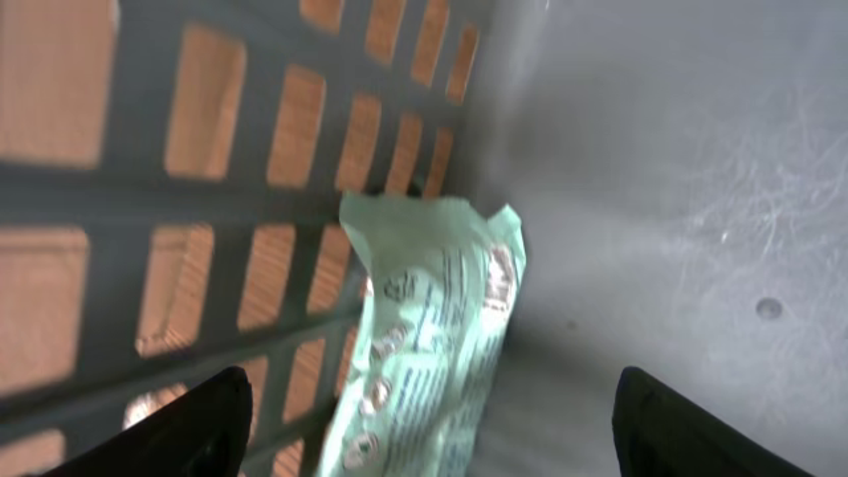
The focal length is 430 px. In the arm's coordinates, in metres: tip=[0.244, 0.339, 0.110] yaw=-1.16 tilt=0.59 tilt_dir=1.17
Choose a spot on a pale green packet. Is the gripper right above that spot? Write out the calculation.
Pale green packet: pixel (443, 257)
Going straight down, the gripper lands at: (502, 324)
Gap right in the image: about -0.013 m
Gap up in the image: about 0.026 m
Image right, in the arm's axes = (cos(yaw), sin(yaw)) = (cos(-1.16), sin(-1.16)) = (0.399, -0.917)
Image up, in the arm's axes = (-sin(yaw), cos(yaw)) = (0.917, 0.399)
Move = gap right * image right + gap up * image up = -0.013 * (0.399, -0.917) + 0.026 * (0.917, 0.399) = (0.019, 0.022) m
New position = tip + move = (0.244, 0.339) + (0.019, 0.022) = (0.263, 0.361) m
Distance to move = sqrt(0.019^2 + 0.022^2) = 0.029 m
Lined up (within 0.02 m)? 0.029 >= 0.02, so no
